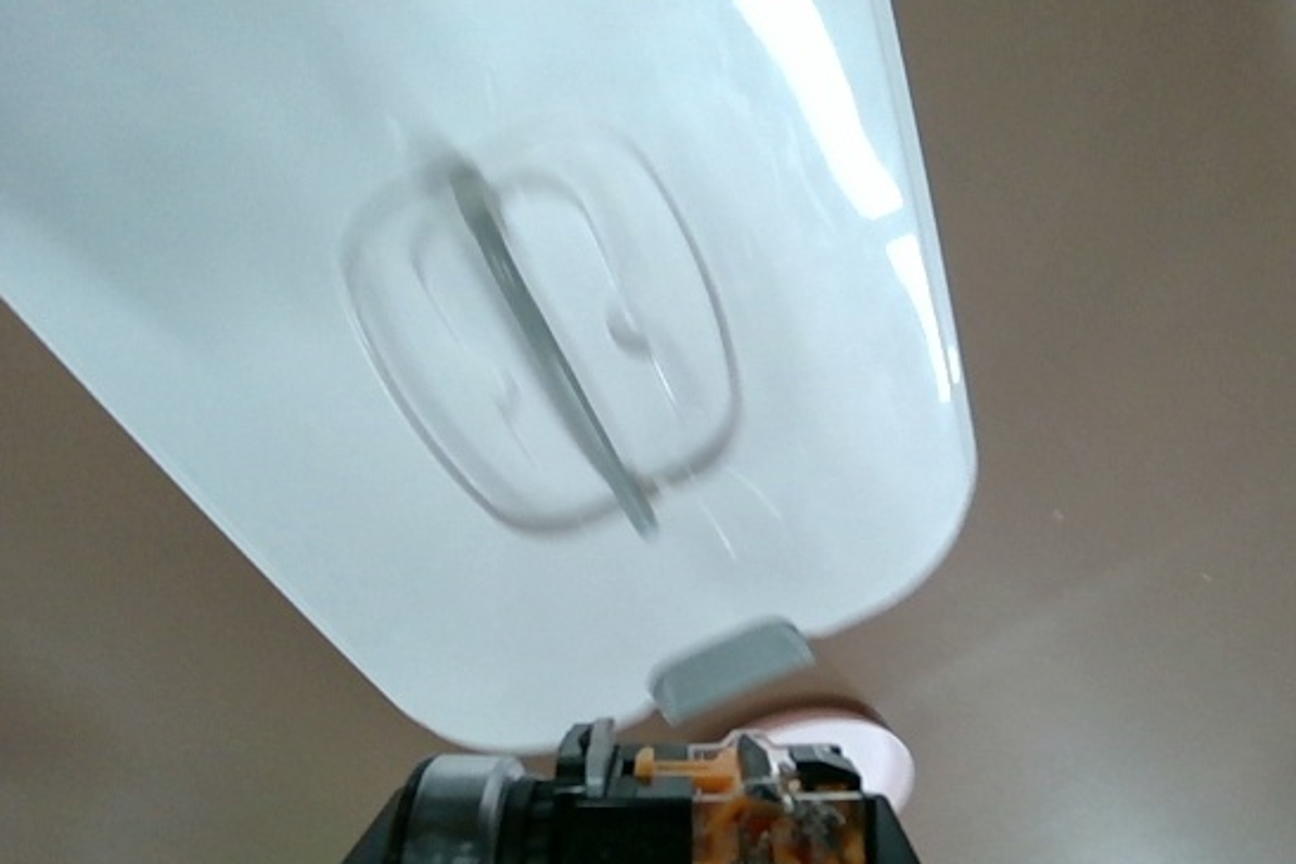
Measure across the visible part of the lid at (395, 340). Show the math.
Real span ≈ 26.1 cm
Edge pixels: (46, 340), (953, 340)
Span in pixels = 953 − 46 = 907 px
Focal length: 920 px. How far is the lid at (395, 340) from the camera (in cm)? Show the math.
Distance from the camera = focal length × real span ÷ span in pixels = 920 × 26.1 ÷ 907 = 26.5 cm
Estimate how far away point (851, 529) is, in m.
0.34
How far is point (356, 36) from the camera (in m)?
0.21
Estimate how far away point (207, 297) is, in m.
0.24
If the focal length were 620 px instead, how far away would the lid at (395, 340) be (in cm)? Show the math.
Distance from the camera = focal length × real span ÷ span in pixels = 620 × 26.1 ÷ 907 = 17.8 cm
